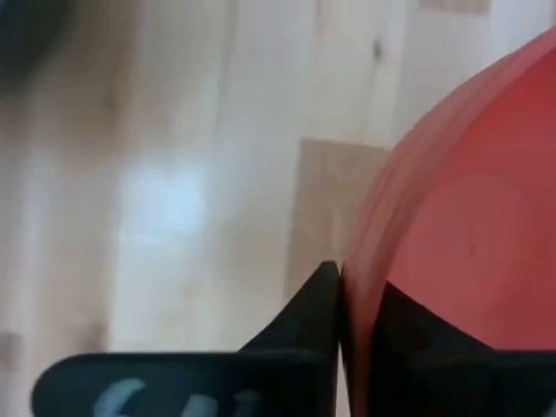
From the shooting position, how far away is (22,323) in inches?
7.74

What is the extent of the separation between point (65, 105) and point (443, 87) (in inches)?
7.45

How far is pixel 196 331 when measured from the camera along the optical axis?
19.6 centimetres

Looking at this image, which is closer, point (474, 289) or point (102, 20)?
point (474, 289)

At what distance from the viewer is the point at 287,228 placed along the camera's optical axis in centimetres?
19.2

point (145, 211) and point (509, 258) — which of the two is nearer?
point (509, 258)

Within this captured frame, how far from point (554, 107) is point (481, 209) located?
0.037m

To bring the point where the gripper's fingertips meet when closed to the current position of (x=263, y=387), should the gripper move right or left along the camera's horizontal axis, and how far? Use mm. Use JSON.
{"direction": "left", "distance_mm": 19}

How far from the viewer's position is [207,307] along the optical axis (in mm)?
195

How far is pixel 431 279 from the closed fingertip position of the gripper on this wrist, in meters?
0.034

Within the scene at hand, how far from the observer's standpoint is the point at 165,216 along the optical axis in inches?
7.60

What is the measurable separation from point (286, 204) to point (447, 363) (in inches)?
5.96

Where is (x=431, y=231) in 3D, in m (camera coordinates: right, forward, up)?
(0.049, 0.116, -0.007)

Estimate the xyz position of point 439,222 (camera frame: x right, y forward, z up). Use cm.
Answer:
(5.2, 11.6, -0.5)

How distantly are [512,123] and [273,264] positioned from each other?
0.124 meters

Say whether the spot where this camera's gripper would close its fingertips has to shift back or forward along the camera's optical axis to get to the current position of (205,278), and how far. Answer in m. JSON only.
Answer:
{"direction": "forward", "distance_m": 0.086}

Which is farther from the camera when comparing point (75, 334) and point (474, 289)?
point (75, 334)

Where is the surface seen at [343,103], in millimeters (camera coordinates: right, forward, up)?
(33, 189, 53)

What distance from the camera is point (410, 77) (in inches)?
7.36

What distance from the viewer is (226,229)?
193 mm

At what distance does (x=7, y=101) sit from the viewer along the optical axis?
19.2cm

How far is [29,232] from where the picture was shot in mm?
194

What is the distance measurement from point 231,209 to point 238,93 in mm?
58

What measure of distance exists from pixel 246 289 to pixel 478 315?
0.364ft

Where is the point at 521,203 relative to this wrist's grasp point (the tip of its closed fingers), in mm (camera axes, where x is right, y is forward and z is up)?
(63, 10, 22)
